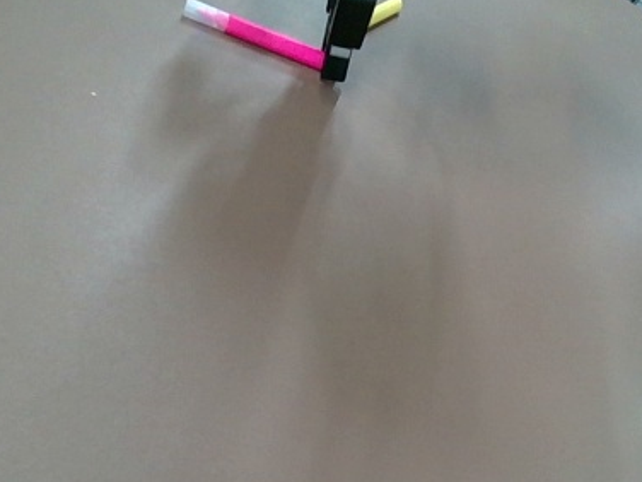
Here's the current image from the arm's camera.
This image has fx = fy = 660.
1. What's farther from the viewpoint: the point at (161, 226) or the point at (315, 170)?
the point at (315, 170)
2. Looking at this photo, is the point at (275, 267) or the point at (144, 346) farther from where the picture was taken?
the point at (275, 267)
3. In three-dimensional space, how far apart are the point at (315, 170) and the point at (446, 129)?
18.8 centimeters
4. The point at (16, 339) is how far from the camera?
32.8 centimeters
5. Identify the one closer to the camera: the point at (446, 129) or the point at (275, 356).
the point at (275, 356)
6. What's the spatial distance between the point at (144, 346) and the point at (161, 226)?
8.9 centimeters
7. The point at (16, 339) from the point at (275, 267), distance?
16.0 centimeters
